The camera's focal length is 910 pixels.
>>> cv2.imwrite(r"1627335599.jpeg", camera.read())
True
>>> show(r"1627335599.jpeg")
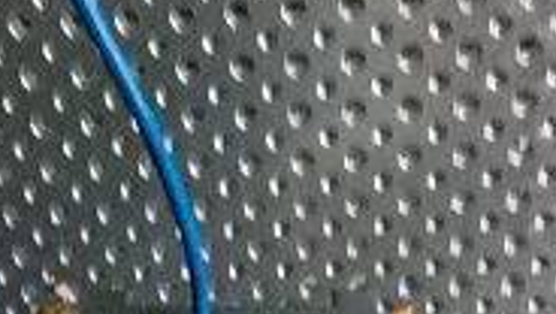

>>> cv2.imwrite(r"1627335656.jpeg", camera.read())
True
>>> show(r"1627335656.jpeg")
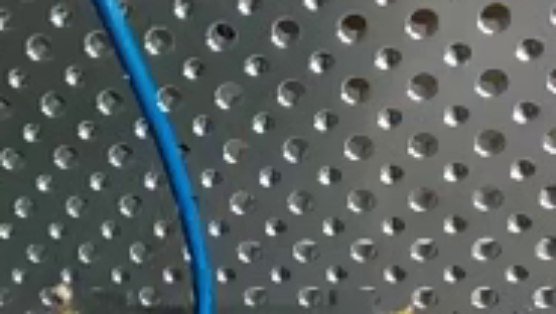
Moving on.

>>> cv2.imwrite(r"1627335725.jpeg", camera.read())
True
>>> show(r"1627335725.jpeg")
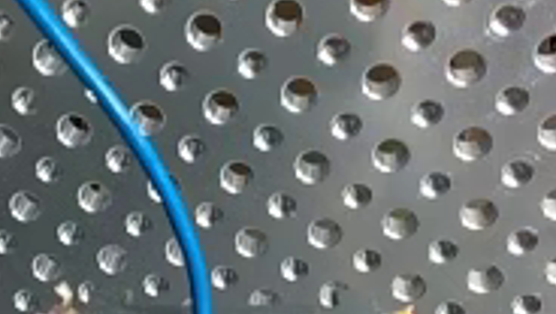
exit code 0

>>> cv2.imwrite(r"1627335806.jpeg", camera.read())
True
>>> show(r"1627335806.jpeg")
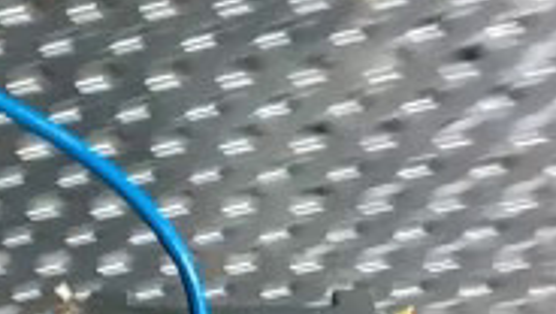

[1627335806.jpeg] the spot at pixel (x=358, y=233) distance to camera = 0.274 m
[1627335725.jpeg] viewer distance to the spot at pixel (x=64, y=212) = 0.248 m
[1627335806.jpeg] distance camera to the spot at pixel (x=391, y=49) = 0.251 m
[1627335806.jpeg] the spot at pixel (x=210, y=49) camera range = 0.252 m
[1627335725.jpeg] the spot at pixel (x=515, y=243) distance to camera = 0.247 m
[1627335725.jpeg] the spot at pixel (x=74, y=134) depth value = 0.241 m
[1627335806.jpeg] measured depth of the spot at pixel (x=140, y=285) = 0.284 m
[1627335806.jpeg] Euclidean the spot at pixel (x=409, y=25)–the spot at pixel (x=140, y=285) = 0.115 m
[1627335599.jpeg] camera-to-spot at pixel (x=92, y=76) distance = 0.343 m
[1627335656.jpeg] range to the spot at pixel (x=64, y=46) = 0.291 m
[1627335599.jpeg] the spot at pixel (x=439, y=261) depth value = 0.369 m
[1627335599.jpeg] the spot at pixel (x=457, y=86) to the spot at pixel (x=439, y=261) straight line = 0.076 m
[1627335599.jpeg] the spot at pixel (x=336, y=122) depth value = 0.343 m
